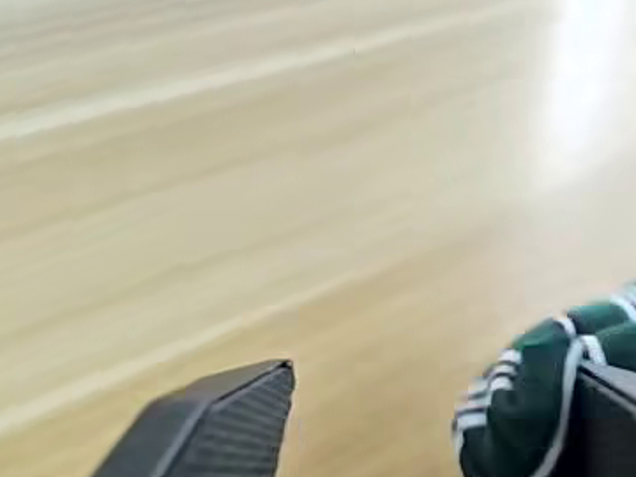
(1) closer one? the point at x=327, y=453 / the point at x=594, y=426
Solution: the point at x=594, y=426
(2) Farther one, the point at x=357, y=389 or the point at x=378, y=246?
Solution: the point at x=378, y=246
(3) How far is the point at x=552, y=352 from where the picture was taken? Don't use digits.
Solution: seventy-nine millimetres
(4) Quick one: depth of the point at x=175, y=437? Don't use digits.
Solution: sixty-seven millimetres
(5) So how far away from us is the point at x=516, y=357 in this picture? Don't use digits.
Solution: eighty-two millimetres
(6) Estimate how far the point at x=327, y=453 lies from the point at x=357, y=389 in the physical scene. Don't use digits.
Solution: seventeen millimetres
